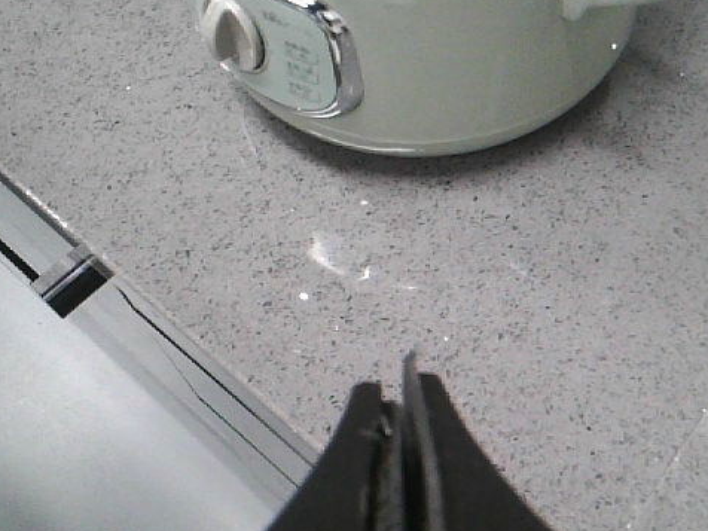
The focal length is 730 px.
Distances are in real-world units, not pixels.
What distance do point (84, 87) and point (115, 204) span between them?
9.4 cm

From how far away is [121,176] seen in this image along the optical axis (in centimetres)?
41.0

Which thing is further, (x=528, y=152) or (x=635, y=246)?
(x=528, y=152)

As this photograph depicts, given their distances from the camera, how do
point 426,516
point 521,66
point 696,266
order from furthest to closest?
point 696,266 → point 521,66 → point 426,516

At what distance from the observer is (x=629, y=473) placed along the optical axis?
1.018 ft

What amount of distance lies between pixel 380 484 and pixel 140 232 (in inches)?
12.90

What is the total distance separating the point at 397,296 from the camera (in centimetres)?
36.0

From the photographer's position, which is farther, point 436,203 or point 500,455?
point 436,203

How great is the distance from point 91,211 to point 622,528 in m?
0.30

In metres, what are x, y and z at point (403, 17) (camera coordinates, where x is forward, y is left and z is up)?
(0.296, -0.020, 0.102)

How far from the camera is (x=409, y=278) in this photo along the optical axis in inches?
14.35

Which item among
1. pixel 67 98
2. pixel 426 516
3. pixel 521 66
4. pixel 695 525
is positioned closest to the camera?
pixel 426 516

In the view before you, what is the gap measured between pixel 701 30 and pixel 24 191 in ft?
1.33

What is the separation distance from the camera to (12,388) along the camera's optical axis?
1.21 m

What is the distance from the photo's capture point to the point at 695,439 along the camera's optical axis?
0.32m

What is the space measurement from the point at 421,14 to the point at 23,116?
0.26m

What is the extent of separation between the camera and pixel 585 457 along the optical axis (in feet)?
1.03

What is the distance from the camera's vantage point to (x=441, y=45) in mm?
309

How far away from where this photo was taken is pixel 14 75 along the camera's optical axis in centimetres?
45.6

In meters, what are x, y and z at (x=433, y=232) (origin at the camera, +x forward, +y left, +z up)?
(0.377, -0.041, 0.017)

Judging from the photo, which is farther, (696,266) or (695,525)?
(696,266)

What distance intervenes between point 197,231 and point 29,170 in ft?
0.36

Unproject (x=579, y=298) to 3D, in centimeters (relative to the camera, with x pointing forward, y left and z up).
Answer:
(35.3, -10.9, -1.6)
